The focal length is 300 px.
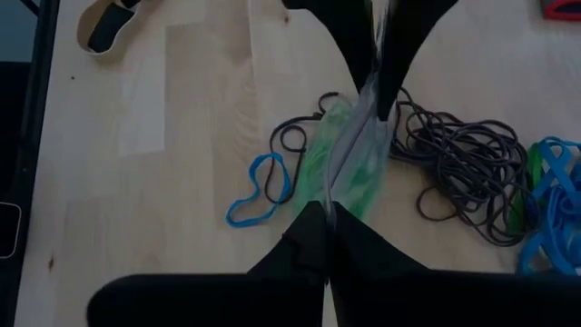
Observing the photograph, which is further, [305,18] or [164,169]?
[305,18]

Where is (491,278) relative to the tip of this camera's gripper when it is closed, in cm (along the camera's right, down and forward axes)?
(1.3, -0.5, -7.4)

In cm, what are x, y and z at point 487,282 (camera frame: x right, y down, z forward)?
(2.3, 1.4, 3.4)

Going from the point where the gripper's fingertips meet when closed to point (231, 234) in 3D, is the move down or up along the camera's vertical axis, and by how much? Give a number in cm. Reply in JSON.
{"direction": "down", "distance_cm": 3.7}

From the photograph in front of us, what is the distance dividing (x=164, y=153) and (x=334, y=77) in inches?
6.63

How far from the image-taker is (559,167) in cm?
21.8

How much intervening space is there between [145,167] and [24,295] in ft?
0.440

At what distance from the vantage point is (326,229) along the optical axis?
8.3cm

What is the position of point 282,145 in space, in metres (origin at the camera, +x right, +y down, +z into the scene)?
(-0.008, -0.017, 0.257)

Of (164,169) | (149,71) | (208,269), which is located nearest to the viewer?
(208,269)

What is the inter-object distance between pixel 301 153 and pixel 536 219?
18.1 centimetres

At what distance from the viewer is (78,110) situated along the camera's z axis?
10.94 inches

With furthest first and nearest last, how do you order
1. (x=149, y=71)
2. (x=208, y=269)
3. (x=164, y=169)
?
(x=149, y=71) > (x=164, y=169) > (x=208, y=269)

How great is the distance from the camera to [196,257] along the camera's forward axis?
234 mm

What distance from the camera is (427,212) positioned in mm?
235

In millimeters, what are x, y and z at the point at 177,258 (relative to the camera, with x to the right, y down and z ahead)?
(-92, 74, 234)

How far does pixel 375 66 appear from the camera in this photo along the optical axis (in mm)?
128

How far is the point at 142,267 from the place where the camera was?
0.766 feet

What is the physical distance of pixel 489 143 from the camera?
0.808ft

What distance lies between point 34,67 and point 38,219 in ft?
0.515

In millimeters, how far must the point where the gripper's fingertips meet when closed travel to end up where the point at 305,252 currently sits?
43

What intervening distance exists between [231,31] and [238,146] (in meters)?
0.124

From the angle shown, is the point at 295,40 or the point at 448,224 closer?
the point at 448,224

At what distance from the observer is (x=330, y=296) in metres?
0.221

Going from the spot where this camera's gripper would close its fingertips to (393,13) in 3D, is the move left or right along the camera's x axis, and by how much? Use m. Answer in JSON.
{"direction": "right", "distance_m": 0.026}

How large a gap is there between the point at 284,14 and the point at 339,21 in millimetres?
213

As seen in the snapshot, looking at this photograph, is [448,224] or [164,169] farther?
[164,169]
